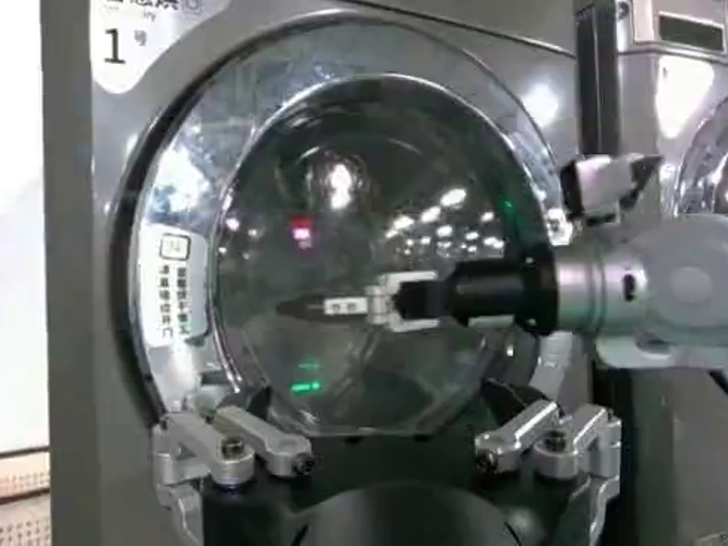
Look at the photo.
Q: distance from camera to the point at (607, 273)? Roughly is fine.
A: roughly 32 cm
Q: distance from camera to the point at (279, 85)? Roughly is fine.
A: roughly 50 cm
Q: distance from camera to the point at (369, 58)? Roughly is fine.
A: roughly 53 cm
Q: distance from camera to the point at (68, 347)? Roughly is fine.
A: roughly 43 cm
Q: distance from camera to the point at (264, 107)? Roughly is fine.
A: roughly 50 cm
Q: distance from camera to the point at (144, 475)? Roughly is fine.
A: roughly 44 cm
